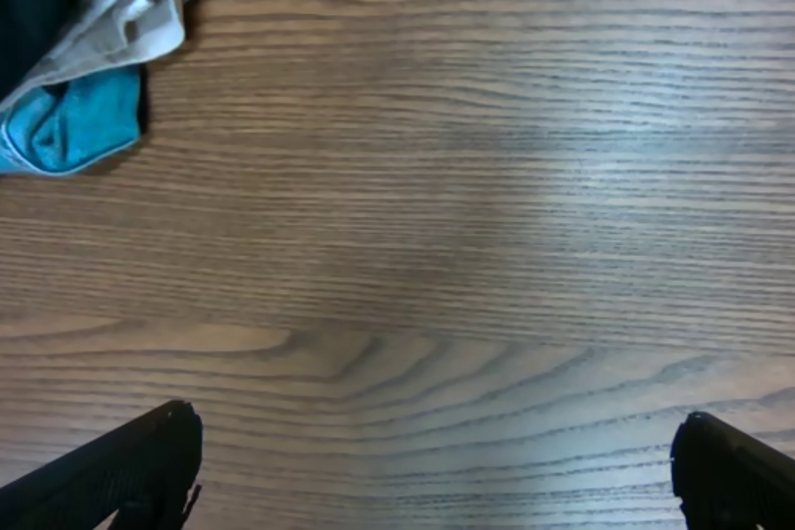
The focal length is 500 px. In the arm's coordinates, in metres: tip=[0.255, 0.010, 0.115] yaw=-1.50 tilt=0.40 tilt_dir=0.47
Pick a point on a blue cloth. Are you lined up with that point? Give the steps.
Blue cloth: at (57, 122)
Where the gripper would land: (484, 306)
Gap right in the picture ≈ -0.177 m
Gap up in the picture ≈ 0.076 m
Picture right, in the arm's axes = (cos(yaw), sin(yaw)) = (cos(-1.50), sin(-1.50)) = (0.071, -0.997)
Picture up, in the arm's axes = (-sin(yaw), cos(yaw)) = (0.997, 0.071)
Move = gap right × picture right + gap up × picture up = -0.177 × (0.071, -0.997) + 0.076 × (0.997, 0.071) = (0.063, 0.182) m
New position = tip + move = (0.255, 0.010) + (0.063, 0.182) = (0.318, 0.192) m
Distance to move = √(0.063² + 0.182²) = 0.193 m
Lined up (within 0.02 m)? 0.193 ≥ 0.02, so no
